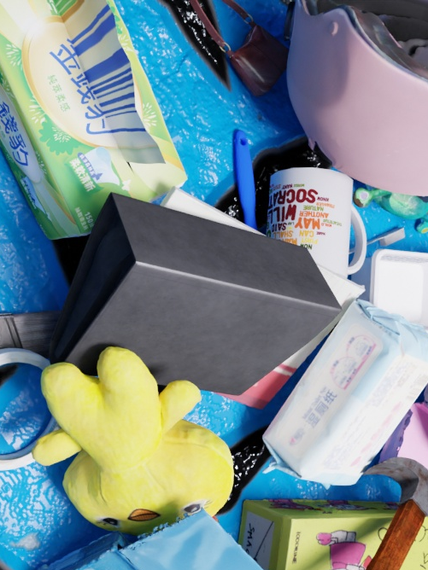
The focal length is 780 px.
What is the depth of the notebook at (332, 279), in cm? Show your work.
Edge pixels: (162, 197), (353, 300)
True span ≈ 18.0 cm
Span in pixels = √((353 − 162)² + (300 − 197)²) = 217 px
Depth = focal length × true span ÷ span in pixels = 780 × 18.0 ÷ 217 = 64.7 cm
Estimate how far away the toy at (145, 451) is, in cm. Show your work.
Edge pixels: (33, 453), (230, 453)
True span ≈ 15.0 cm
Span in pixels = 230 − 33 = 197 px
Depth = focal length × true span ÷ span in pixels = 780 × 15.0 ÷ 197 = 59.4 cm
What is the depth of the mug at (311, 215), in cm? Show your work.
Edge pixels: (328, 169), (328, 270)
True span ≈ 9.2 cm
Span in pixels = 270 − 169 = 101 px
Depth = focal length × true span ÷ span in pixels = 780 × 9.2 ÷ 101 = 71.0 cm
